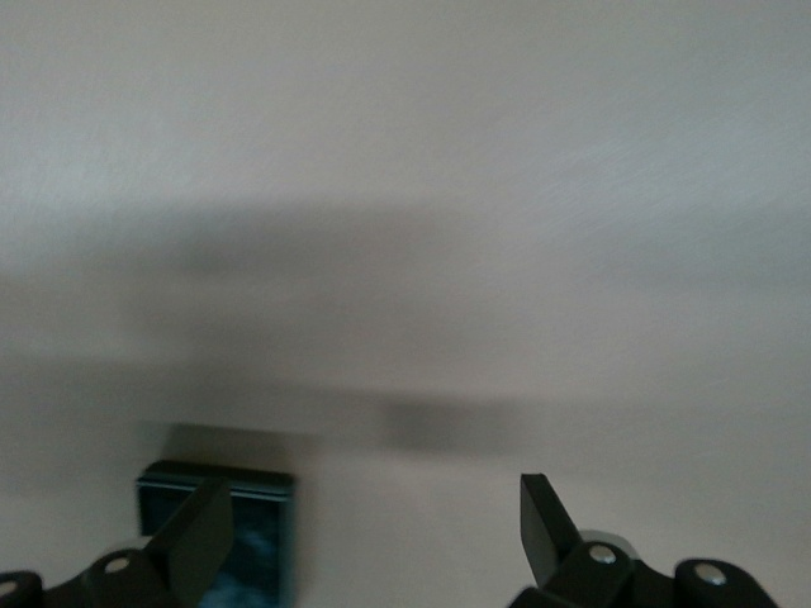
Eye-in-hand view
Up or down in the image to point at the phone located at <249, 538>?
The answer is down.
